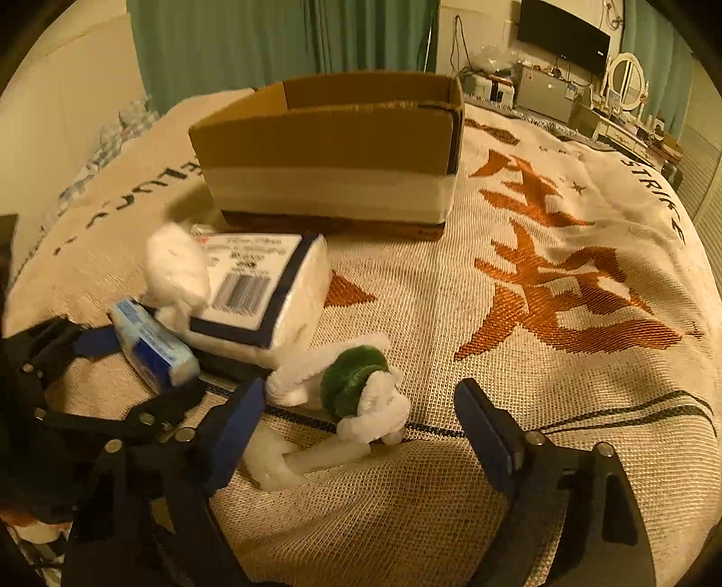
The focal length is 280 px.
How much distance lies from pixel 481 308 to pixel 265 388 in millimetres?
134

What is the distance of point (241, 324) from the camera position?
0.403ft

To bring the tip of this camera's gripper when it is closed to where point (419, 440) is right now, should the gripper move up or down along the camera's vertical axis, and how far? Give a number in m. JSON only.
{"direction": "down", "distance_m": 0.031}

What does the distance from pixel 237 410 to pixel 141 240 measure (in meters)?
0.22

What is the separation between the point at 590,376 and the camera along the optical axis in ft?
0.36

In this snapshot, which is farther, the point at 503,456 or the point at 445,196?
the point at 445,196

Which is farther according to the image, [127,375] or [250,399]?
[127,375]

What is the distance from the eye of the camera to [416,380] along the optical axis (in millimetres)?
143

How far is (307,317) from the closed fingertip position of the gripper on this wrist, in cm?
4.5

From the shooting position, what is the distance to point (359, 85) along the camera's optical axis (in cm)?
25.4

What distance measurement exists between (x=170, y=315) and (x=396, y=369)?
11.9 cm

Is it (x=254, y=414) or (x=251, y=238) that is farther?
(x=251, y=238)

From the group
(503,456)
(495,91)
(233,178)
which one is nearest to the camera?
(503,456)

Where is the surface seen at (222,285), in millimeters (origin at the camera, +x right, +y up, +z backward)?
(-72, 10, -135)

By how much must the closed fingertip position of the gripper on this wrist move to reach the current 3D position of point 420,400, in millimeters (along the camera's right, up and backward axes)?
(31, -14, -8)

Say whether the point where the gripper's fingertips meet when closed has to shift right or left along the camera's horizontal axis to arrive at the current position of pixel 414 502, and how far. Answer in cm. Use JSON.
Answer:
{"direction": "right", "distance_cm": 2.3}

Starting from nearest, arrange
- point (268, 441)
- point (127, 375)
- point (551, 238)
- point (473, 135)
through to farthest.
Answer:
1. point (268, 441)
2. point (127, 375)
3. point (551, 238)
4. point (473, 135)

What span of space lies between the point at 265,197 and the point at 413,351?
0.16 meters

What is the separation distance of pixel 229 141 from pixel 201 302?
13.3 centimetres

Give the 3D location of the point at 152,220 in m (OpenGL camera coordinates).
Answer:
(-0.215, 0.086, -0.221)

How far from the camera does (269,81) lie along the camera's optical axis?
1.14 m

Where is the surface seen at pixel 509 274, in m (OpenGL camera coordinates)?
(0.116, 0.022, -0.192)

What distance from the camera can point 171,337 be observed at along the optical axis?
124 mm

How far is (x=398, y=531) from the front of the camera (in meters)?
0.09

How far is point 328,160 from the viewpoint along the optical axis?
0.17 meters

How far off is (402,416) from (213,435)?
0.246 feet

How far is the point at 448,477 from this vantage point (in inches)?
4.06
